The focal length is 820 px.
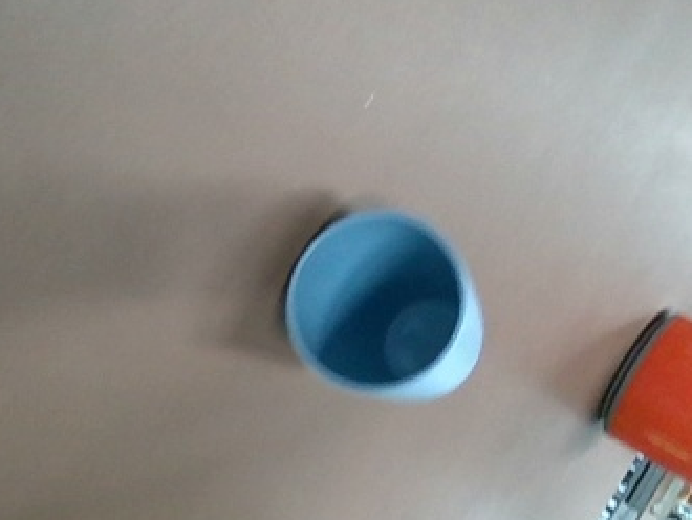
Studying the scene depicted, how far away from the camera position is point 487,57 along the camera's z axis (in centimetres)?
40.7

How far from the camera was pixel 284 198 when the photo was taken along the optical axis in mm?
332

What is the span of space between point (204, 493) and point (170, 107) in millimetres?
203

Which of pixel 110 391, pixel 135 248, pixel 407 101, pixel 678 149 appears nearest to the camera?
pixel 135 248

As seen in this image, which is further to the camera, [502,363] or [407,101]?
[502,363]

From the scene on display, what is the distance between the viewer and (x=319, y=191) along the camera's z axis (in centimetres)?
34.8

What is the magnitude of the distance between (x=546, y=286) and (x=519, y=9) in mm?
278

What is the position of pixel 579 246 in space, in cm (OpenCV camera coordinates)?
(18.6, -1.0, 65.4)

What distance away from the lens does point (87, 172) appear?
0.816 ft

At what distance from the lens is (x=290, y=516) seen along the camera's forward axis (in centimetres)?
47.0

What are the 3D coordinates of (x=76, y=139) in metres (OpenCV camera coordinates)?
(-0.080, -0.035, 0.241)

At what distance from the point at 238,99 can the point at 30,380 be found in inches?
4.69

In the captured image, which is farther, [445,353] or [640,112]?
[640,112]

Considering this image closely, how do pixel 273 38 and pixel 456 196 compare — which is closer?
pixel 273 38

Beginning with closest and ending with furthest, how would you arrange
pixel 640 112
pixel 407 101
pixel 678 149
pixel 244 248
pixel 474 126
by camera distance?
1. pixel 244 248
2. pixel 407 101
3. pixel 474 126
4. pixel 640 112
5. pixel 678 149

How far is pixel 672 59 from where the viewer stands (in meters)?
0.617

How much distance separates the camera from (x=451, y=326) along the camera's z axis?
1.175ft

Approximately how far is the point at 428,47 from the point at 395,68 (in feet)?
0.075

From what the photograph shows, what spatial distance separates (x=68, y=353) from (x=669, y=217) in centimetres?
70.3

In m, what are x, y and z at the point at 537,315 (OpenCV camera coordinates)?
(0.154, 0.045, 0.656)

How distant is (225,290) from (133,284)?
0.049 meters

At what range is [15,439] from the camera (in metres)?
0.274

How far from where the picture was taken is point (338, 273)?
0.365 m
